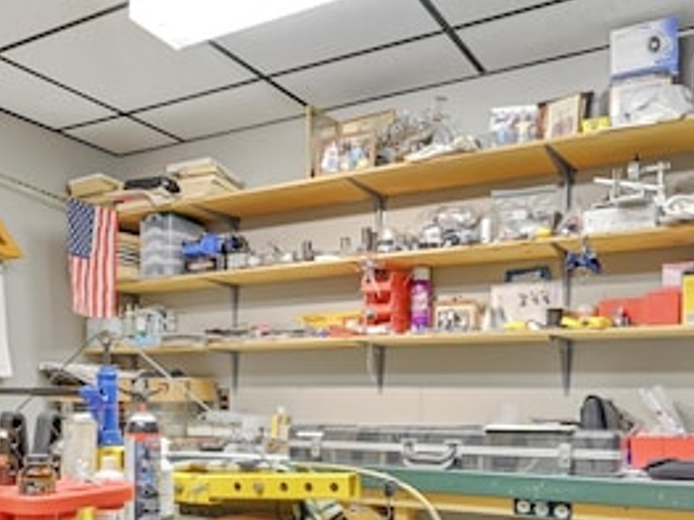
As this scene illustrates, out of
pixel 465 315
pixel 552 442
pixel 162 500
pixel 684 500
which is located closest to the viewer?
pixel 162 500

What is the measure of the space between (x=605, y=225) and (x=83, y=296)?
7.41ft

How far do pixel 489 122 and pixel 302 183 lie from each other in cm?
79

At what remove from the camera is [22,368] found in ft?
11.5

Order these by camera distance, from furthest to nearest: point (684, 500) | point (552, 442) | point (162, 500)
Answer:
point (552, 442) → point (684, 500) → point (162, 500)

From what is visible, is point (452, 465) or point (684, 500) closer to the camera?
point (684, 500)

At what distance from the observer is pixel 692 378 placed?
9.74 ft

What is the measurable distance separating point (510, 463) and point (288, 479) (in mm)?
771

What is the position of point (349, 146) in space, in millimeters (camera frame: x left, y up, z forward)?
(13, 446, 3353)

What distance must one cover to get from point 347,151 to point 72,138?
5.20 ft

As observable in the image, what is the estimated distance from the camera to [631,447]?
2627 millimetres

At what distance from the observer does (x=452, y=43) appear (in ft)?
10.5

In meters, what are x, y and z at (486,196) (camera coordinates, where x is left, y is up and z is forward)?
(-0.56, 0.23, 3.42)

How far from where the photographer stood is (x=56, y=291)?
3767 millimetres

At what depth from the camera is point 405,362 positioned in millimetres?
3427

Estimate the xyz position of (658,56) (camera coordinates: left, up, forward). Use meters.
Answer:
(-0.98, 0.62, 2.83)

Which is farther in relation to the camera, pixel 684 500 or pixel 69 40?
pixel 69 40

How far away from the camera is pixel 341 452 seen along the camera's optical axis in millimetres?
2953

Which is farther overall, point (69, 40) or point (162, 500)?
point (69, 40)

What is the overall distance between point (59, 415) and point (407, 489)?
130cm

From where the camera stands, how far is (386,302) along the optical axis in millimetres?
3260

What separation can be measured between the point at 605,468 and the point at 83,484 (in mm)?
1807

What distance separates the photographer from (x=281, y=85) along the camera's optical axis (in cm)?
348
